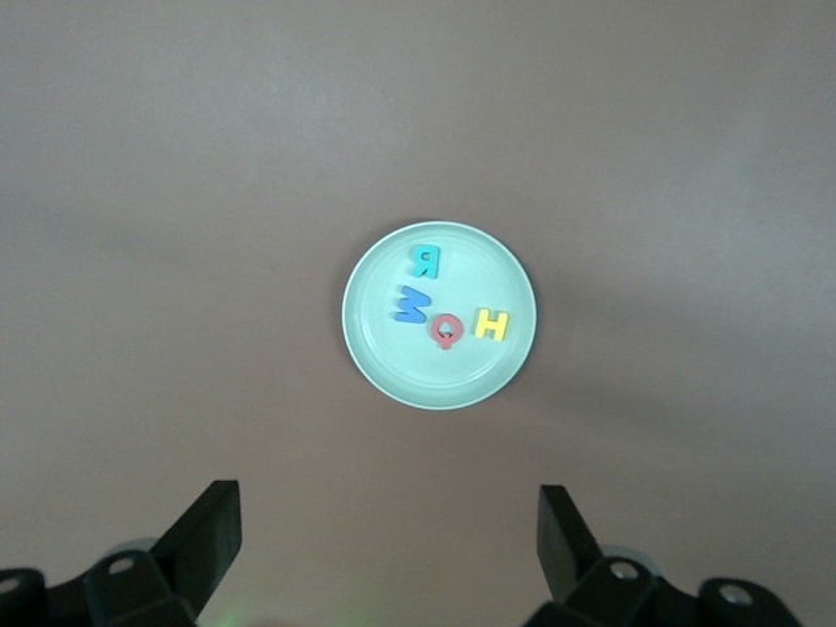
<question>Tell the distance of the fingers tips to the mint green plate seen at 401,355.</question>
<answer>My estimate: 39.5 centimeters.</answer>
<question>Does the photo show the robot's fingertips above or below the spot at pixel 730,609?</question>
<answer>In the photo, the robot's fingertips are above the spot at pixel 730,609.</answer>
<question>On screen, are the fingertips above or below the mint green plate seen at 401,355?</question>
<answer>The fingertips appear below the mint green plate seen at 401,355 in the frame.</answer>
